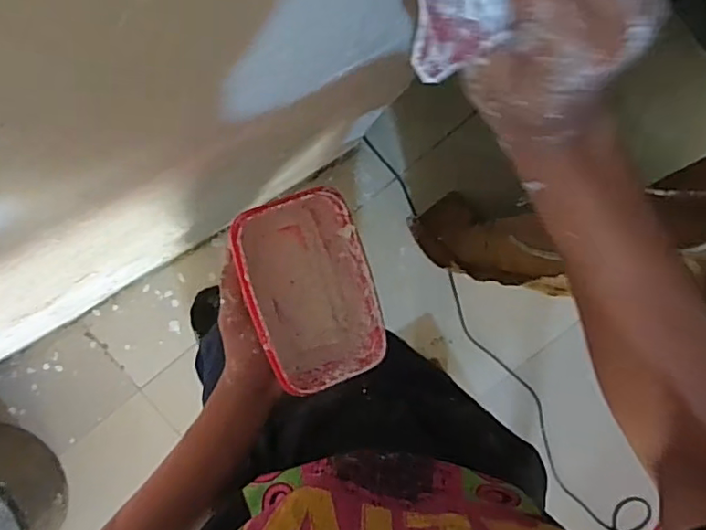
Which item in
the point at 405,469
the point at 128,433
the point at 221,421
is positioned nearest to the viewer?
the point at 405,469

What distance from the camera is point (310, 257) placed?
542 mm

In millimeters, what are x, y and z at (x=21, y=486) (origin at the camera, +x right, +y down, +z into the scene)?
(-808, 539, 1316)

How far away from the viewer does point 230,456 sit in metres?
0.48

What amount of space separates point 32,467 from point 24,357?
0.29 metres

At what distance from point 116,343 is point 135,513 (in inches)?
43.43

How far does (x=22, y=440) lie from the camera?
1.57 m

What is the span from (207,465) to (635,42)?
42.1cm

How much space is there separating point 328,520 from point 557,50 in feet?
1.00

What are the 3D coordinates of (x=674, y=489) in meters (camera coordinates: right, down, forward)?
(0.195, 0.138, 0.363)

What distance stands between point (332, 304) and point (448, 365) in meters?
1.09

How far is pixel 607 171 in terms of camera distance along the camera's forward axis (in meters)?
0.33

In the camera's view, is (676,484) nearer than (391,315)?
Yes

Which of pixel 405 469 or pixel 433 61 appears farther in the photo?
pixel 405 469

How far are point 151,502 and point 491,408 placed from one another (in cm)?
127.1

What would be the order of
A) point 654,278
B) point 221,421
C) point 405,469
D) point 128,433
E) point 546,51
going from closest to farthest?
1. point 546,51
2. point 654,278
3. point 405,469
4. point 221,421
5. point 128,433

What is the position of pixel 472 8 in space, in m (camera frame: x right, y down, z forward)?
(0.047, -0.103, 0.243)

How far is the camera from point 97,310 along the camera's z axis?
144.0cm

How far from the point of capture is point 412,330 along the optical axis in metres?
1.56

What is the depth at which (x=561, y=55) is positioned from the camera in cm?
24.1

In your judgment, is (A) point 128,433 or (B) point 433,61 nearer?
(B) point 433,61

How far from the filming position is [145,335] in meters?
1.46

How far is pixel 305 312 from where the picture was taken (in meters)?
0.54
